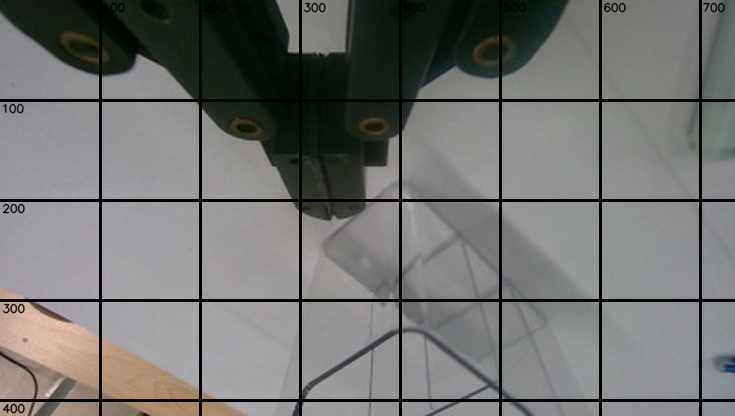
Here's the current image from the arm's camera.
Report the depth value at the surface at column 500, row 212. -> 17.8 cm
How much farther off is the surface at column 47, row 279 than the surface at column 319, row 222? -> 2.9 cm
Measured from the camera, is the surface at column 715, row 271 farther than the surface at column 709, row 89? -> Yep
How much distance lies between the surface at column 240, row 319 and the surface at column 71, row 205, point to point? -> 10.6 cm
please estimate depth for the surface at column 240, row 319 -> 22.4 cm
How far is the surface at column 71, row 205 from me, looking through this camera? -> 18.8 cm
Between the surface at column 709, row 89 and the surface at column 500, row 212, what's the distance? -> 8.9 cm
